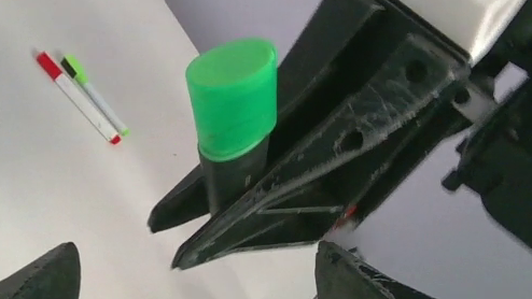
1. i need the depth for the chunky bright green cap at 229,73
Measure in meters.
0.125 meters
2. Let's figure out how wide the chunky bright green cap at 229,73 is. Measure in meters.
0.025 meters
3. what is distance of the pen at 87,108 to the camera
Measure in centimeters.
49.7 centimeters
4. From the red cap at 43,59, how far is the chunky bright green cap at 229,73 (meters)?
0.418 meters
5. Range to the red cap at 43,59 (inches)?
19.2 inches
